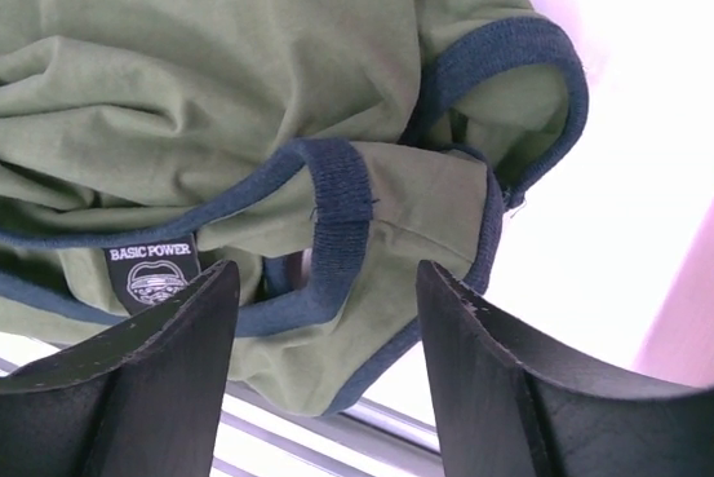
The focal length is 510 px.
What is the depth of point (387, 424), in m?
0.252
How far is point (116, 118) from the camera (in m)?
0.184
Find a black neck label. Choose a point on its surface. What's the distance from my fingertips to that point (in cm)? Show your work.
Where the fingertips would meet: pixel (326, 269), depth ≈ 14.9 cm
Black neck label: pixel (149, 273), depth ≈ 20.6 cm
Ahead = object depth - fingertip depth = 20.6 - 14.9 = 5.7 cm
Right of the fingertips ≈ -7.4 cm
Down from the fingertips ≈ 0.9 cm
Straight-line distance = sqrt(ahead^2 + right^2 + down^2) = sqrt(5.7^2 + (-7.4)^2 + 0.9^2) = 9.4 cm
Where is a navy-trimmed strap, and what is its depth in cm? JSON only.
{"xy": [508, 44], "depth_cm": 15.9}
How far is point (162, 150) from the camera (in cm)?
19.2
